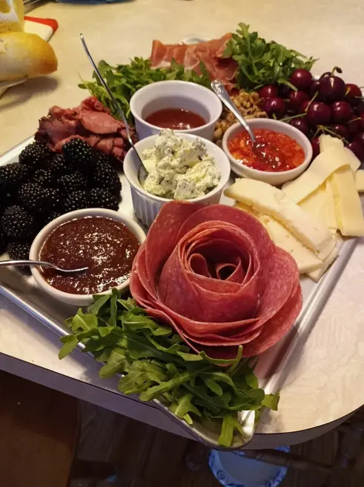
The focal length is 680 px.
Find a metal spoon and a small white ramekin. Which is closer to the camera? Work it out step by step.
Metal spoon: at (113, 99), depth ~ 63.4 cm
Small white ramekin: at (67, 219), depth ~ 54.8 cm
Comparison: 54.8 < 63.4
Answer: small white ramekin
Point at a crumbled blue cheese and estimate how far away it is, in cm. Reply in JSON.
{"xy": [179, 167], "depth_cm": 55.5}
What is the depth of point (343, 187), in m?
0.607
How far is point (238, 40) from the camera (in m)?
0.740
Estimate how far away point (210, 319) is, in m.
0.471
